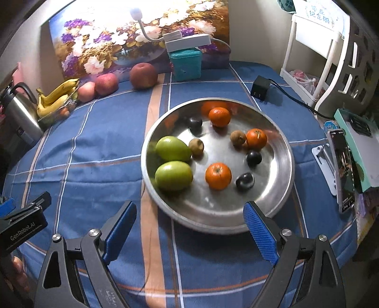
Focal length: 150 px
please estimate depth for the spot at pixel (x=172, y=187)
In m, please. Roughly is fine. 0.18
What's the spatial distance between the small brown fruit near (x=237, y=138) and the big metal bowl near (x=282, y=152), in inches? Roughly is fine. 3
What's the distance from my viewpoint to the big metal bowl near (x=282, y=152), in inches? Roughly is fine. 8
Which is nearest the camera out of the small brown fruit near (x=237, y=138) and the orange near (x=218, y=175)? orange
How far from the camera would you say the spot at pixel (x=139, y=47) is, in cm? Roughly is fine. 31
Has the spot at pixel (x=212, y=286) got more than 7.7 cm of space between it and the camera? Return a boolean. True
